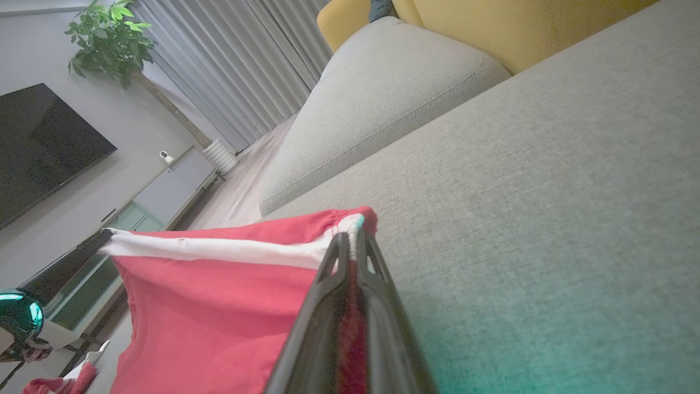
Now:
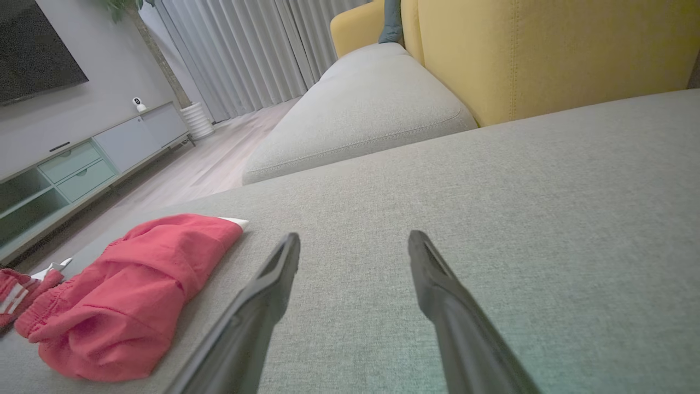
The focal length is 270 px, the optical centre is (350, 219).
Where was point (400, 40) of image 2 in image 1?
[391, 11]
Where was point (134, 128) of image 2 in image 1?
[166, 180]
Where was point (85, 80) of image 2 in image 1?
[114, 149]
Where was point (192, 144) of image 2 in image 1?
[222, 179]
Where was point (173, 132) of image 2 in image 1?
[202, 173]
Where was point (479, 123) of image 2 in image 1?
[510, 70]
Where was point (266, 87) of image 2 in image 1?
[274, 104]
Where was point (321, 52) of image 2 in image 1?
[317, 54]
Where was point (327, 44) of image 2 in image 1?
[321, 43]
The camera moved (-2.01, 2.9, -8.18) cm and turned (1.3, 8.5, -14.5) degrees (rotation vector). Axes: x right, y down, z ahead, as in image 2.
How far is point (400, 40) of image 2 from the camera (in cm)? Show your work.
Same point in image 1: (391, 11)
Lens distortion: small
Without the rotation = (391, 11) rotated by (-1.3, -8.5, 14.5) degrees = (398, 37)
Parallax in y = 37 - 40 = -3 px, too small to triangulate
Depth ≈ 198.8 cm
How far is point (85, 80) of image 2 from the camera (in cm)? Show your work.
Same point in image 1: (114, 149)
Lens distortion: too large to triangulate
Depth ≈ 217.3 cm
